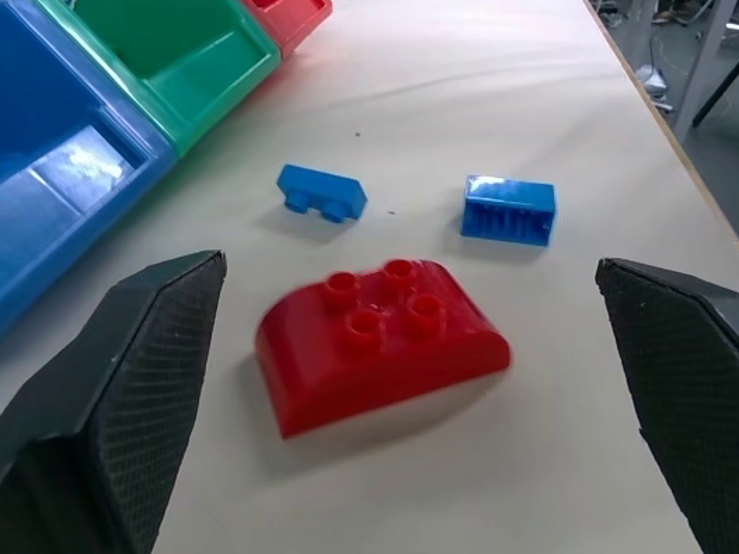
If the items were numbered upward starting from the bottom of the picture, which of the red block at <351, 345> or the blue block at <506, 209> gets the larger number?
The blue block
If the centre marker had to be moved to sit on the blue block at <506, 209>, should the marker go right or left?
Right
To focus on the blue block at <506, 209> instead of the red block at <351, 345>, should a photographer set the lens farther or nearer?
Farther
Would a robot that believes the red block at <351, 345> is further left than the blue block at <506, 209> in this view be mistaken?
No
